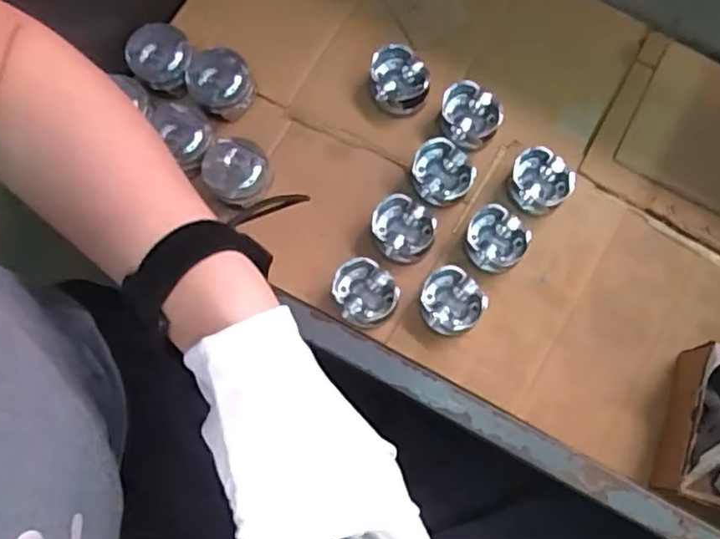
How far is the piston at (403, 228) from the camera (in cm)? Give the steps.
Edge pixels: (402, 193), (402, 265)
True size ~ 9.9 cm
Size in the image = 265 - 193 = 72 px
Focal length ~ 630 px
Distance = focal length * true size / size in the image = 630 * 9.9 / 72 = 86.6 cm
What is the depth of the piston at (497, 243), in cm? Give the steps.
Edge pixels: (518, 216), (471, 264)
True size ~ 9.3 cm
Size in the image = sqrt((518 - 471)**2 + (264 - 216)**2) = 67 px
Distance = focal length * true size / size in the image = 630 * 9.3 / 67 = 87.4 cm
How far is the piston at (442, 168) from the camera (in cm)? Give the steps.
Edge pixels: (442, 137), (442, 208)
True size ~ 10.0 cm
Size in the image = 208 - 137 = 71 px
Distance = focal length * true size / size in the image = 630 * 10.0 / 71 = 88.7 cm
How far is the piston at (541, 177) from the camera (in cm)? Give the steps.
Edge pixels: (539, 146), (539, 216)
True size ~ 10.0 cm
Size in the image = 216 - 146 = 70 px
Distance = focal length * true size / size in the image = 630 * 10.0 / 70 = 90.0 cm
